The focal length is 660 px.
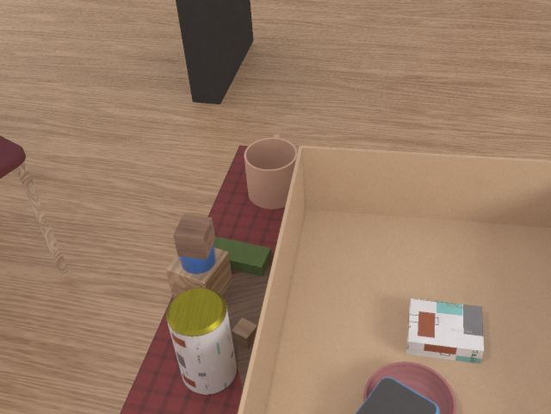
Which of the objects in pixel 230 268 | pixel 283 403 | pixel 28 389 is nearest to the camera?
pixel 283 403

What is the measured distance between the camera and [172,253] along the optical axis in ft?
6.669

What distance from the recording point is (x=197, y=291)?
0.730m

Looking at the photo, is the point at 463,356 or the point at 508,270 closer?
the point at 463,356

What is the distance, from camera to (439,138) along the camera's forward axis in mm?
2379

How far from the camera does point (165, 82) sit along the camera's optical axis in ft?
9.061

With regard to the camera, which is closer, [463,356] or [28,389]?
[463,356]

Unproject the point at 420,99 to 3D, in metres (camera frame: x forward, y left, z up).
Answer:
(2.566, -0.565, 0.417)

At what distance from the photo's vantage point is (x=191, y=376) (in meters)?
0.749

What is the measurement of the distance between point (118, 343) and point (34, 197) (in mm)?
454

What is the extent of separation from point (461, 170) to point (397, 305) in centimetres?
20.5

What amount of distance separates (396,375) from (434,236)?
247 millimetres

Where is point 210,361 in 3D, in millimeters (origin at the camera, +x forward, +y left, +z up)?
(727, 72, -171)

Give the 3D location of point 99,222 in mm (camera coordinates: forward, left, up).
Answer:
(2154, 576, -49)

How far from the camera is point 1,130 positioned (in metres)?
2.569

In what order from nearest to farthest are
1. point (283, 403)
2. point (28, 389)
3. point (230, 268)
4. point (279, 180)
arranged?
1. point (283, 403)
2. point (230, 268)
3. point (279, 180)
4. point (28, 389)

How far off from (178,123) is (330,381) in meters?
1.890

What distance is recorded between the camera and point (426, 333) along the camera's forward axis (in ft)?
2.571

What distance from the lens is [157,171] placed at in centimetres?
233.1

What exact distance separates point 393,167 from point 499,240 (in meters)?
0.182

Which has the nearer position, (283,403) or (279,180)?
(283,403)

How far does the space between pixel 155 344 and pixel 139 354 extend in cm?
98.3

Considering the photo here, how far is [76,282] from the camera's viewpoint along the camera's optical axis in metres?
1.966
